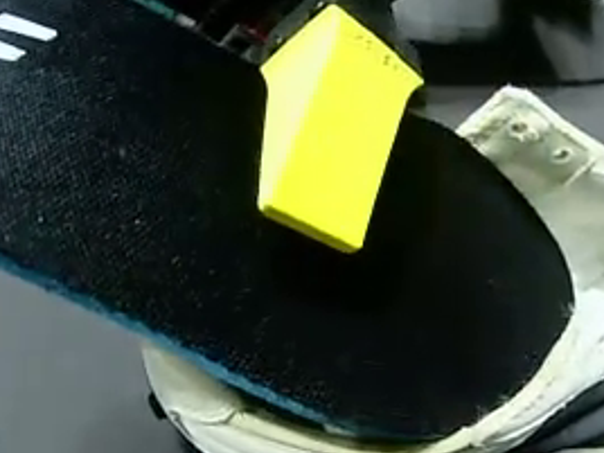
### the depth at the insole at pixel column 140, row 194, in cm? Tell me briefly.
The distance from the camera to the insole at pixel column 140, row 194 is 7.0 centimeters.

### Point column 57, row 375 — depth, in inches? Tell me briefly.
From the viewpoint of this photo, point column 57, row 375 is 9.4 inches away.

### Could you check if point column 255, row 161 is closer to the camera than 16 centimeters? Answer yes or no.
yes

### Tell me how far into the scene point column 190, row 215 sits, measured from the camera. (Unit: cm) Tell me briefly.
Point column 190, row 215 lies at roughly 7.3 centimeters from the camera.

